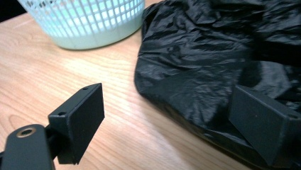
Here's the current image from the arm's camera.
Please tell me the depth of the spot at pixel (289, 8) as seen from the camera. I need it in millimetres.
158
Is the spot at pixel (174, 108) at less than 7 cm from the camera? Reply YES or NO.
NO
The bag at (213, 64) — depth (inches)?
6.5
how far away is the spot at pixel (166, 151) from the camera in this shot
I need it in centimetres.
12.4
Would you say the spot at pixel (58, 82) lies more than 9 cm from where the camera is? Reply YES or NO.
YES
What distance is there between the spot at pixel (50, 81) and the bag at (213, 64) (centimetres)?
20.7
